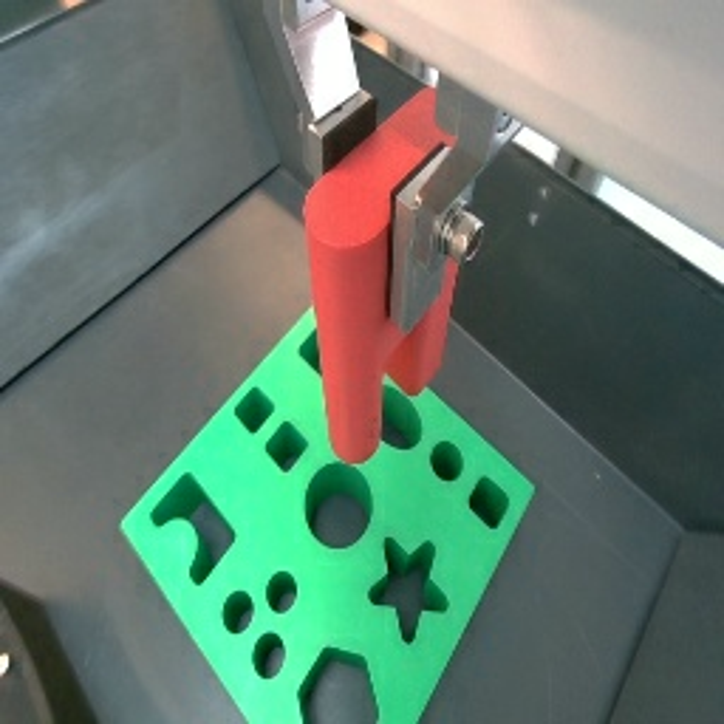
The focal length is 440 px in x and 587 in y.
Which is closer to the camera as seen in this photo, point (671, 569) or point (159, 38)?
point (671, 569)

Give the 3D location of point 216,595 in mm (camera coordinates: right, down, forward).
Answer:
(-98, 125, 313)

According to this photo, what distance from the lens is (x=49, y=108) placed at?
0.426m

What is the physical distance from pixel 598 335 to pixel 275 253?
0.344 meters

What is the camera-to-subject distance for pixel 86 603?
1.165 feet

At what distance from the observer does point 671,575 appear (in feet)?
1.183

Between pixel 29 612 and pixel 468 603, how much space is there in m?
0.325

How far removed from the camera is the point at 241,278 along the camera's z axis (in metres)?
0.503

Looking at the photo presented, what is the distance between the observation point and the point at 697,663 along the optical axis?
30.8cm

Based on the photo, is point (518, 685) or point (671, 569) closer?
point (518, 685)

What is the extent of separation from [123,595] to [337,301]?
336 mm

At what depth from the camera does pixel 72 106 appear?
0.437 m

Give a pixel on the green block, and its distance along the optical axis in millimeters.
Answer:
(479, 569), 322 millimeters

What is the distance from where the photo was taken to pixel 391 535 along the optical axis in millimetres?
332

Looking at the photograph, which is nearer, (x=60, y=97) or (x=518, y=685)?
(x=518, y=685)

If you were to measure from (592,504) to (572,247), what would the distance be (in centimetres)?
17.4

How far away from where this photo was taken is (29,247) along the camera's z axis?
43.8 cm

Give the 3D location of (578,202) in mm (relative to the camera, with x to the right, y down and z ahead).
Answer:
(183, -98, 357)
